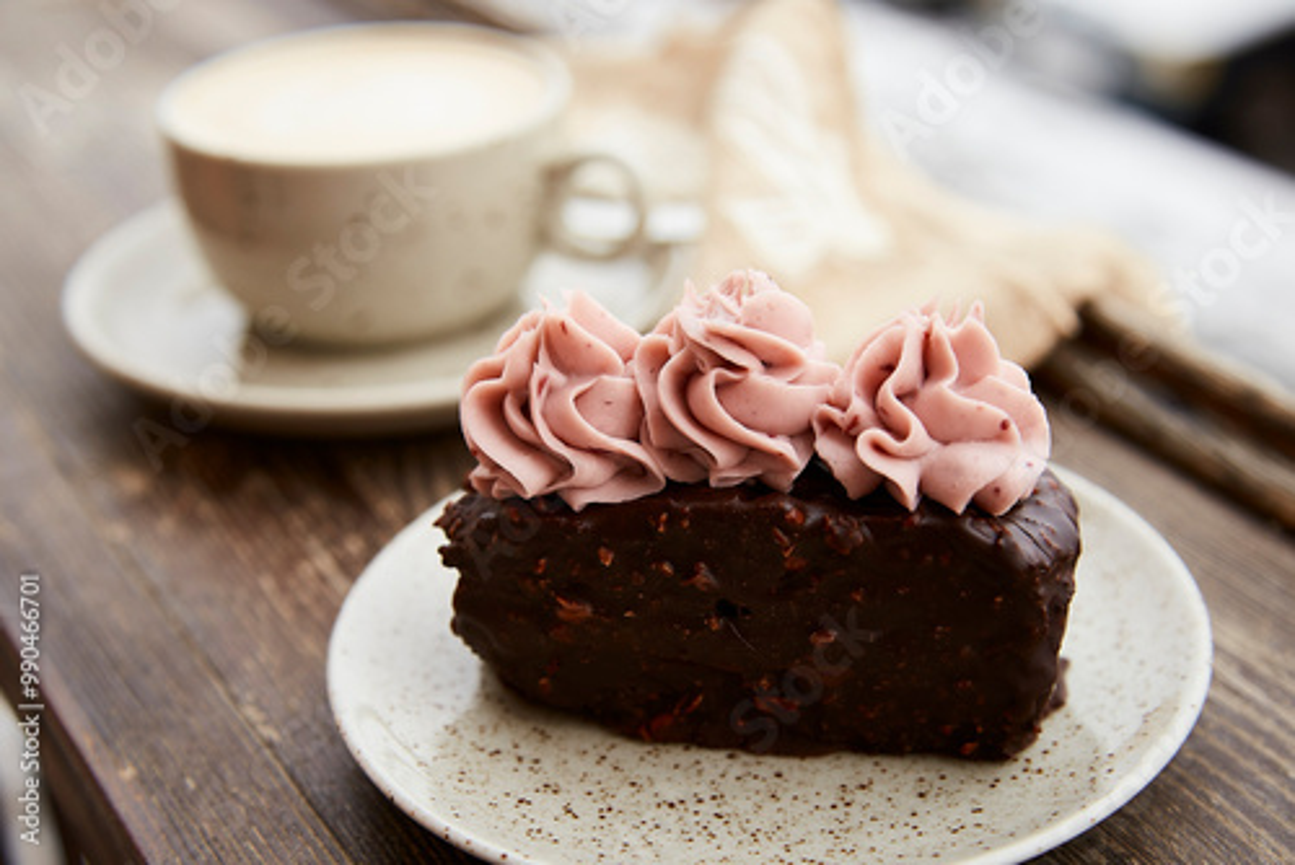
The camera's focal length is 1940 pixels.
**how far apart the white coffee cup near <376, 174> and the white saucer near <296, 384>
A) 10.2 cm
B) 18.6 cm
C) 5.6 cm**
C

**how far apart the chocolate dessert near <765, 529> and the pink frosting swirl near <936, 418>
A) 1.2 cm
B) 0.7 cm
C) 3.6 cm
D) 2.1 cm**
C

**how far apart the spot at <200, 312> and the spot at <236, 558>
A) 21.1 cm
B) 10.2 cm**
B

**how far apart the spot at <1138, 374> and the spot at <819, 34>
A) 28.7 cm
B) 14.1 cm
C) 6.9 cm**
B

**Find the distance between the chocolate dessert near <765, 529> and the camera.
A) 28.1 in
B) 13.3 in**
B

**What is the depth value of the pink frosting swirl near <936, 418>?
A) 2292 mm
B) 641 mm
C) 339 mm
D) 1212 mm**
C

